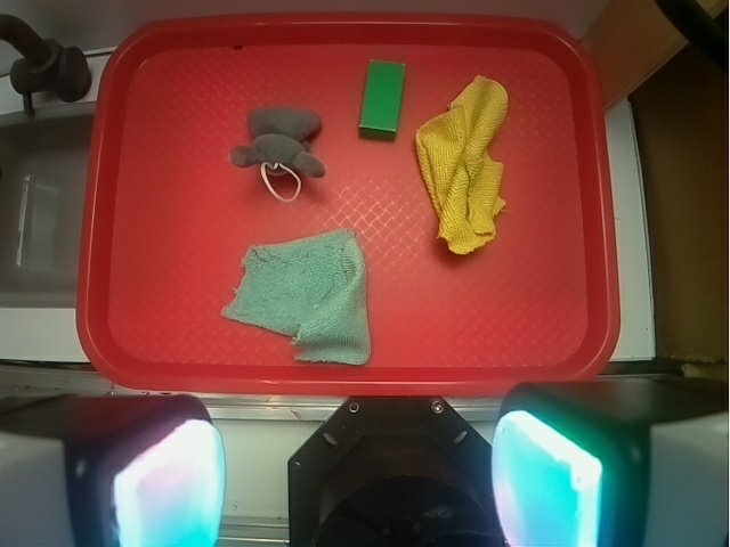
**Estimate the extra distance from the camera to the point at x=508, y=63 compared with the gray animal at x=280, y=139.**
The point at x=508, y=63 is farther by 4.3 centimeters.

**how far away is the point at x=406, y=176 from the camera in this shot**
29.8 centimeters, roughly.

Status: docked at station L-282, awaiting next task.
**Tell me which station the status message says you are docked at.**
L-282

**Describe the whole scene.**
A red tray holds a few small items: a gray plush toy with a white loop, a green box, a yellow cloth and a teal cloth. A gray basin with a dark faucet is partly visible on the left, and a brown cardboard surface is on the right. Parts of the gripper, with brightly glowing ends, show along the bottom edge.

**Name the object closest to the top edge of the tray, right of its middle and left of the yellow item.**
A small green box.

